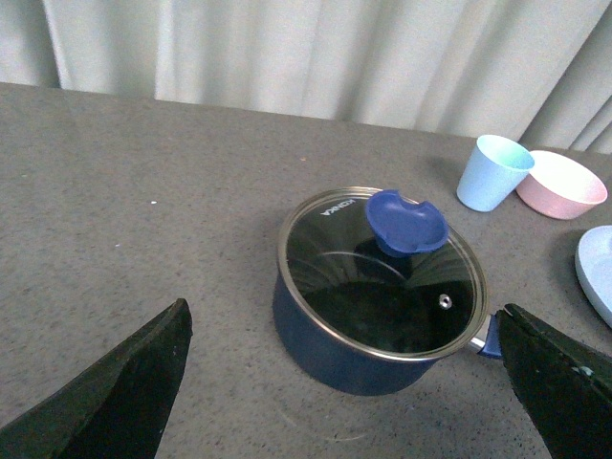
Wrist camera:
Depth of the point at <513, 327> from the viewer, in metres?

0.093 m

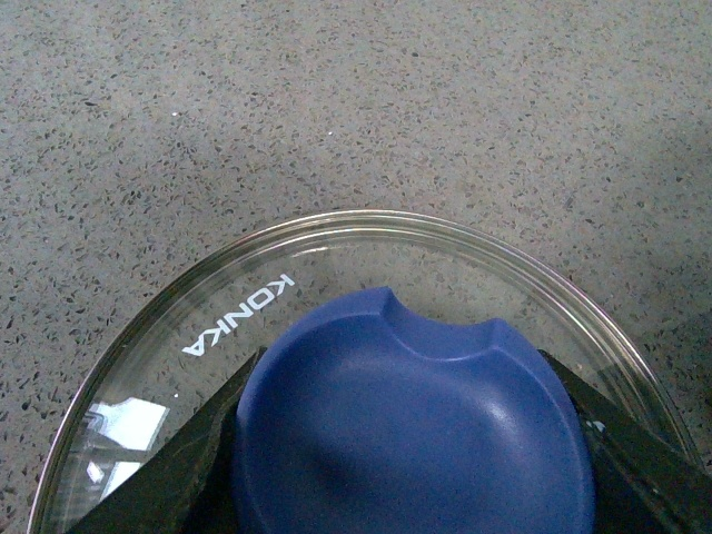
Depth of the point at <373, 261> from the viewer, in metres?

0.152 m

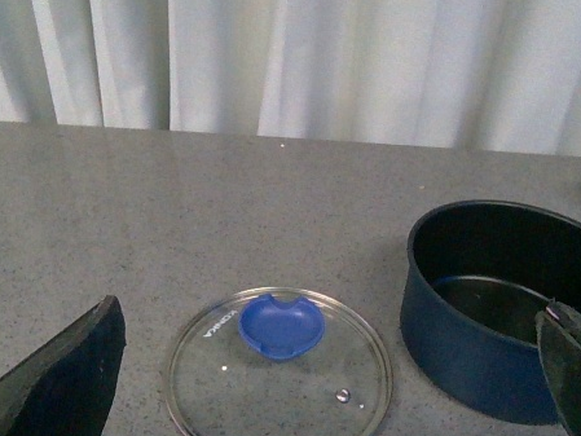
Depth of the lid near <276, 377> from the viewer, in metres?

0.385 m

